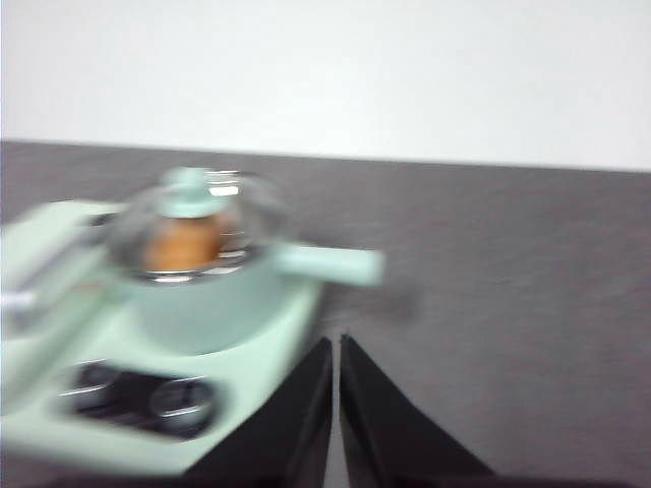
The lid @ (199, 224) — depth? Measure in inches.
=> approximately 15.8 in
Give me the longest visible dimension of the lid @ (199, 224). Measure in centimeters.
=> approximately 15.6 cm
